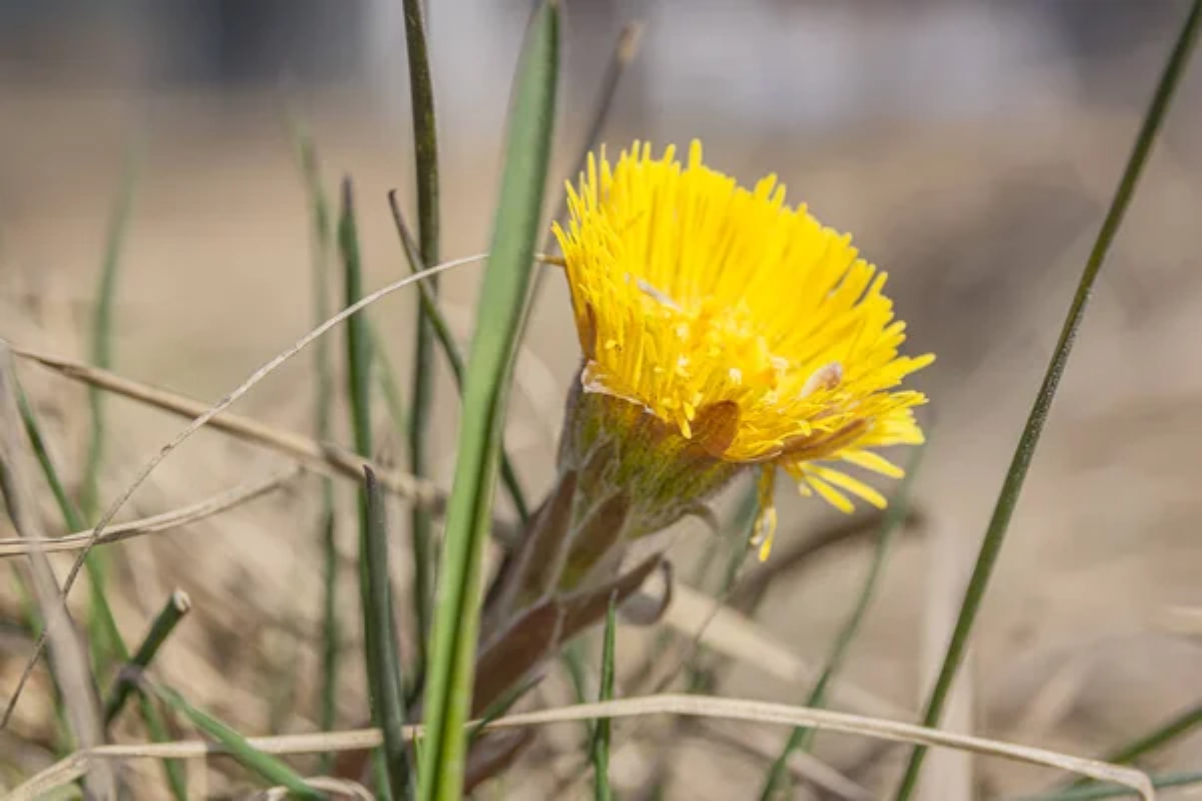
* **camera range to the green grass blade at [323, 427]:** 13 centimeters
